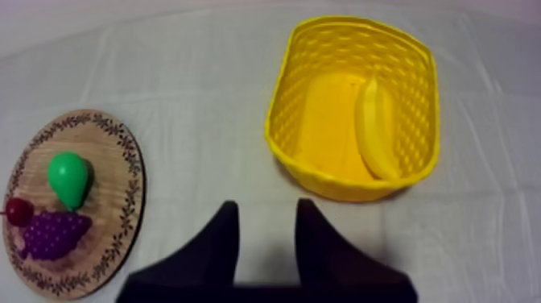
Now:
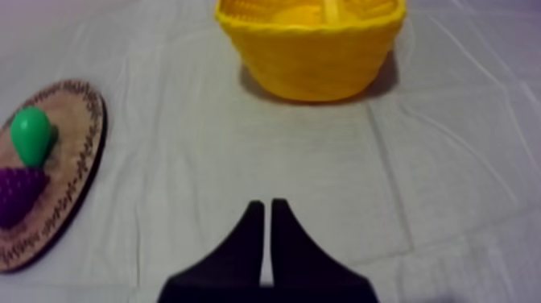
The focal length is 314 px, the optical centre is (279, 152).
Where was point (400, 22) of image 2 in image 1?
[429, 170]
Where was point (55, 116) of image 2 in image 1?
[88, 152]
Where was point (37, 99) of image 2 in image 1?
[65, 123]
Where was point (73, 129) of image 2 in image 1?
[111, 175]
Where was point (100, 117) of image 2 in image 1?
[139, 173]
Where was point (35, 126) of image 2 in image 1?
[73, 172]
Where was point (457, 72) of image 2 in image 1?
[467, 177]
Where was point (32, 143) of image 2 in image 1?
[72, 190]
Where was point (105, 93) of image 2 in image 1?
[138, 136]
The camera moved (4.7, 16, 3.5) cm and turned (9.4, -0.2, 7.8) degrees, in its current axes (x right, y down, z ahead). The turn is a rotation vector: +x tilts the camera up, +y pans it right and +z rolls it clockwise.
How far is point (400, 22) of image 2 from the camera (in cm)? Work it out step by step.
In image 1: (429, 170)
Lens distortion: too large to triangulate
Depth ~ 24.6 cm
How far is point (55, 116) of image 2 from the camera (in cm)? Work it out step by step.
In image 1: (88, 152)
Lens distortion: too large to triangulate
Depth ~ 37.7 cm
